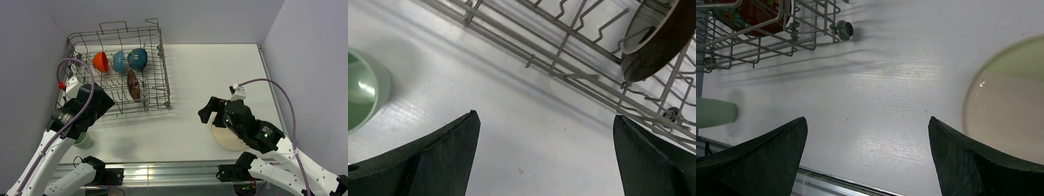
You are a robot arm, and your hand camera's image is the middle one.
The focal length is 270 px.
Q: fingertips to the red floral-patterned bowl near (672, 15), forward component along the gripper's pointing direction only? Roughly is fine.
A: Around 13 centimetres to go.
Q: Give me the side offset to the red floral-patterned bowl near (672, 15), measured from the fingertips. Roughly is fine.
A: Should be 11 centimetres right.
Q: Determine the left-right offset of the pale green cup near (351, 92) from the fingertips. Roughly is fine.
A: Around 22 centimetres left.
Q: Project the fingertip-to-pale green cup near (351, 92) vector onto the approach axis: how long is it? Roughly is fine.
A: 10 centimetres ahead.
